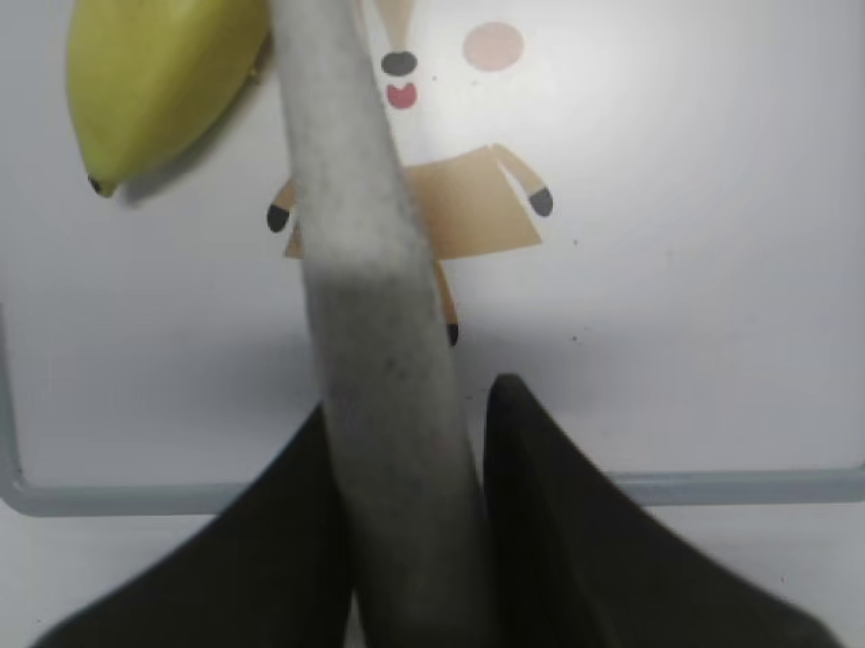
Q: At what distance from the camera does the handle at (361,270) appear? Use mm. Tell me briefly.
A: 84 mm or so.
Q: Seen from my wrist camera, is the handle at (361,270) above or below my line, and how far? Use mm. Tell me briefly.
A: Just 42 mm up.
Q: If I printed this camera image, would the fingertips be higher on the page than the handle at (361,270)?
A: No.
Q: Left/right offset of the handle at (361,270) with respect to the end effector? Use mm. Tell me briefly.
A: Estimate: 9 mm left.
